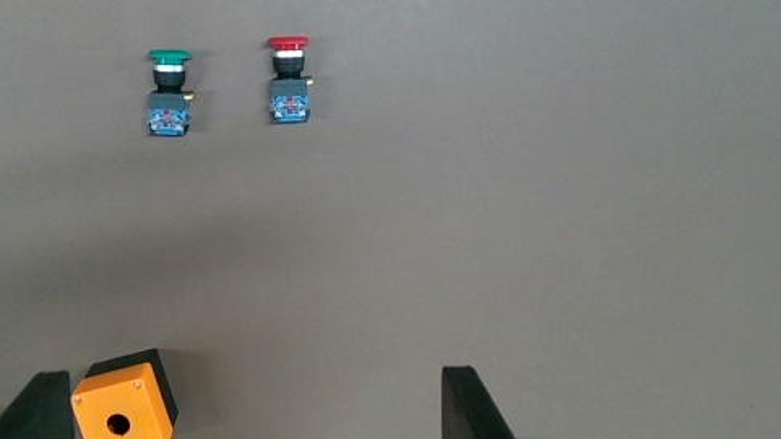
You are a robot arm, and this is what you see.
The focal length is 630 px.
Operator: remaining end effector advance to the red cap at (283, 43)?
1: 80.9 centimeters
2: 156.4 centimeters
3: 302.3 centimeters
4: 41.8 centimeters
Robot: 4: 41.8 centimeters
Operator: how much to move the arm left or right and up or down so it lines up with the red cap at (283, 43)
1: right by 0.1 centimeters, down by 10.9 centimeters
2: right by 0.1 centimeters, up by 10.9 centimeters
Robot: 2: right by 0.1 centimeters, up by 10.9 centimeters
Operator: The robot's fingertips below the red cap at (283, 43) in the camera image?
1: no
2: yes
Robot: 2: yes
